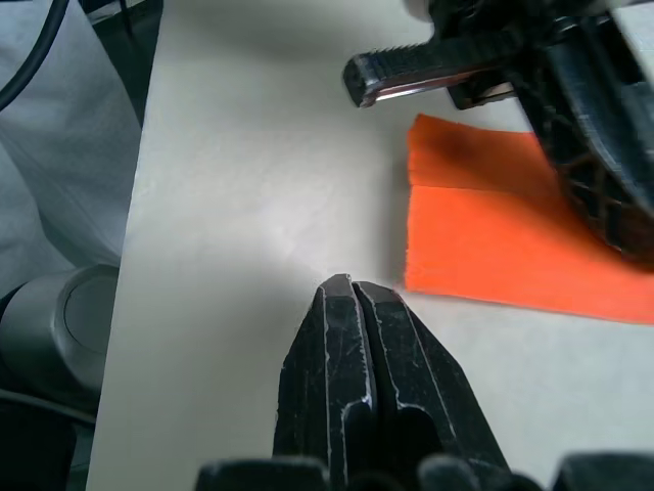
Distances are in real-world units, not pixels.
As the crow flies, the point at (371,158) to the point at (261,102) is 0.055 m.
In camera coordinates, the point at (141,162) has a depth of 0.160 m.
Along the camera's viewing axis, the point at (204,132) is 0.165 m out.
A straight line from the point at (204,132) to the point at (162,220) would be 0.042 m long.
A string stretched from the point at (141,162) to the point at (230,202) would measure 0.043 m.
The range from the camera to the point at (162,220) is 0.148 m.
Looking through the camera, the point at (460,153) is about 0.140 m away.
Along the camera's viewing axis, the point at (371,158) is 0.152 m out.
